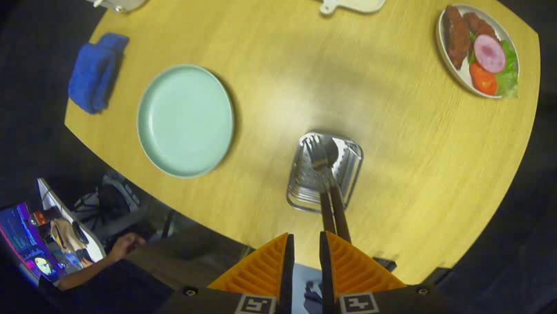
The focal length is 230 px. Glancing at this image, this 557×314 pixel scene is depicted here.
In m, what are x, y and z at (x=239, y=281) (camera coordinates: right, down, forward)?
(-0.020, 0.064, 0.087)

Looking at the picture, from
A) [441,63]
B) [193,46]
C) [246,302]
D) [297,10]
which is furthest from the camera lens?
[193,46]

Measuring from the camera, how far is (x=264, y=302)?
67 mm

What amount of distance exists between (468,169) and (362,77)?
0.846 ft

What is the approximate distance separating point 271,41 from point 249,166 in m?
0.238

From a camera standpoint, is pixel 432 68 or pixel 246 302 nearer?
pixel 246 302

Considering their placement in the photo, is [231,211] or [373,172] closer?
[373,172]

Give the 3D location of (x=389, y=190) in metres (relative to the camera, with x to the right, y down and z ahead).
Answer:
(0.179, 0.064, 0.334)

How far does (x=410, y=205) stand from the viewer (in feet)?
1.081

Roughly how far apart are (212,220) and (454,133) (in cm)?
46.6

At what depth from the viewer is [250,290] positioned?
81mm

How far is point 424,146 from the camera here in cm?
30.4

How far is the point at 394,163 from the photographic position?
0.324m

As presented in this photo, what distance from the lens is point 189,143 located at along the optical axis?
37.8 centimetres

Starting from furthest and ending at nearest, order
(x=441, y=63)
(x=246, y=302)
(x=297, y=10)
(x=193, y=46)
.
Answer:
(x=193, y=46) > (x=297, y=10) > (x=441, y=63) > (x=246, y=302)

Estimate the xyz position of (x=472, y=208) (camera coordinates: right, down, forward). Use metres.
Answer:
(0.353, 0.117, 0.298)

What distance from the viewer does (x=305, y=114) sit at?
34.0 centimetres

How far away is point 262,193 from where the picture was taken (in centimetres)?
37.6

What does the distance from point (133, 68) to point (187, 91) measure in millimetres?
190

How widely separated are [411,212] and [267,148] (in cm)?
27.6

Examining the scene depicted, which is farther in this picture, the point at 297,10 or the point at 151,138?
the point at 151,138

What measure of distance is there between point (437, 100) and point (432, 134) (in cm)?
6.5

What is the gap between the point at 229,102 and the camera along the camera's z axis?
0.338 meters
